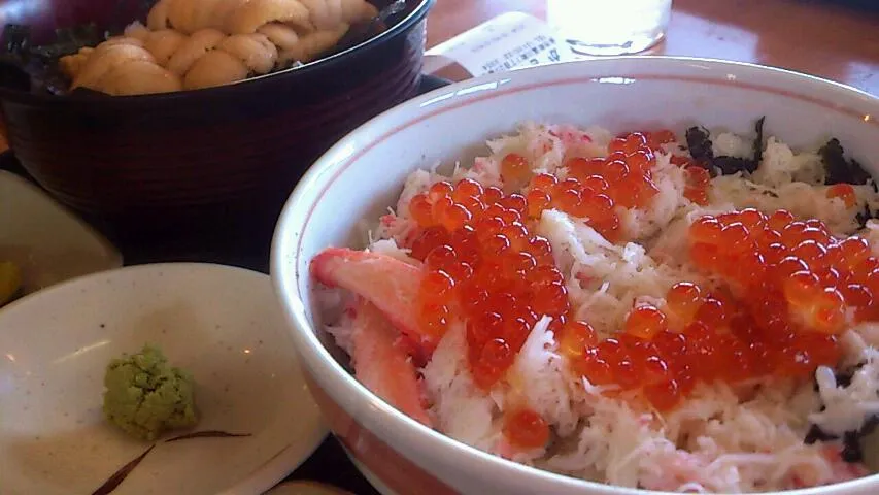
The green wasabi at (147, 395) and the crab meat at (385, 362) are 69 millimeters apart.
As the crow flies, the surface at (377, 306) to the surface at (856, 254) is 110 millimeters.
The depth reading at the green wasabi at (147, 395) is 330 millimeters.
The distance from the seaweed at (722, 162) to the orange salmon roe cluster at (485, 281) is 87 millimeters.
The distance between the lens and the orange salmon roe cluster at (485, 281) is 308 millimeters.
